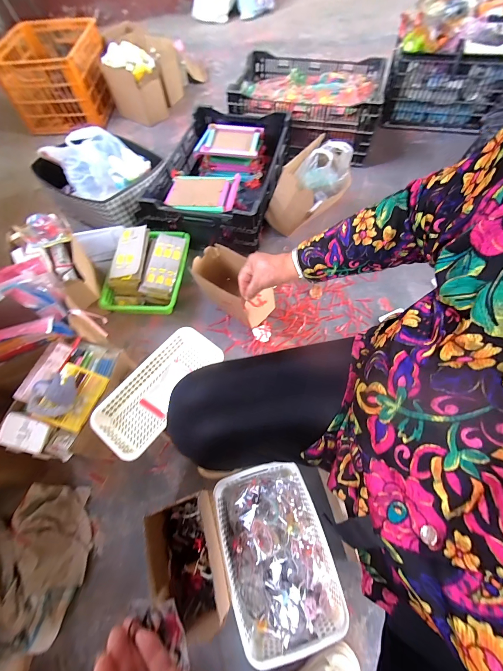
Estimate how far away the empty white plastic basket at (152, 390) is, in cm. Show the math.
Edge pixels: (105, 445), (210, 340)
Physical size ≈ 30.7 cm
Size in the image = √((210 - 105)² + (445 - 340)²) = 148 px
Focal length ≈ 280 px
Depth = focal length × physical size / size in the image = 280 × 30.7 / 148 = 58.1 cm
